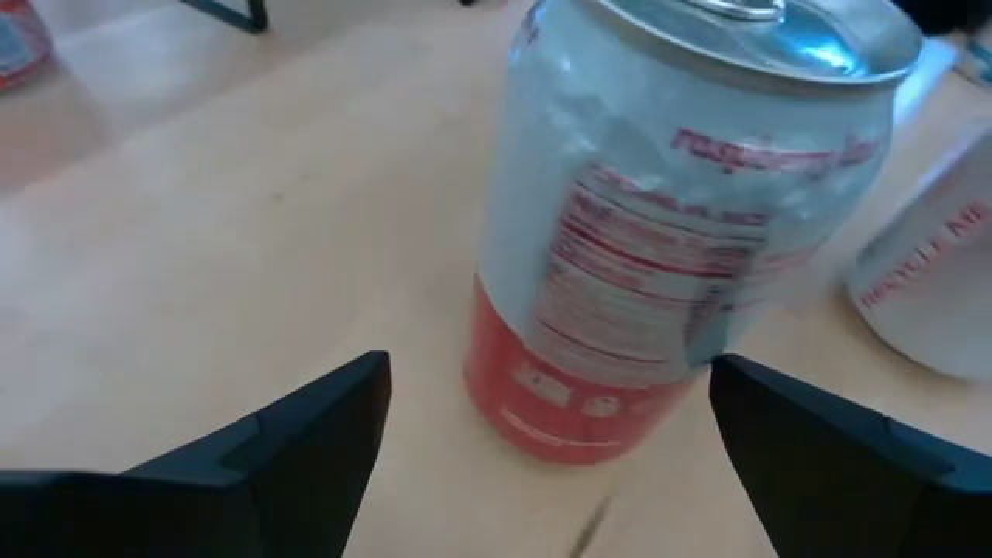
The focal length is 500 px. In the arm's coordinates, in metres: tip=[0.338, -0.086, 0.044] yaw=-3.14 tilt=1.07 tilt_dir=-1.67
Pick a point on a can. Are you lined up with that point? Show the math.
Can: pixel (665, 233)
Spot straight below the gripper: (546, 372)
Gap right in the picture ~ 0.009 m
Gap up in the picture ~ 0.001 m
Picture right, in the arm's axes = (cos(yaw), sin(yaw)) = (cos(-3.14), sin(-3.14)) = (-1.000, -0.002)
Picture up, in the arm's axes = (-sin(yaw), cos(yaw)) = (0.002, -1.000)
Move = gap right * picture right + gap up * picture up = 0.009 * (-1.000, -0.002) + 0.001 * (0.002, -1.000) = (-0.009, -0.001) m
Target = tip + move = (0.338, -0.086) + (-0.009, -0.001) = (0.329, -0.087) m
Length of the move = sqrt((-0.009)**2 + (-0.001)**2) = 0.009 m
Lined up (within 0.02 m)? 0.009 < 0.02, so yes
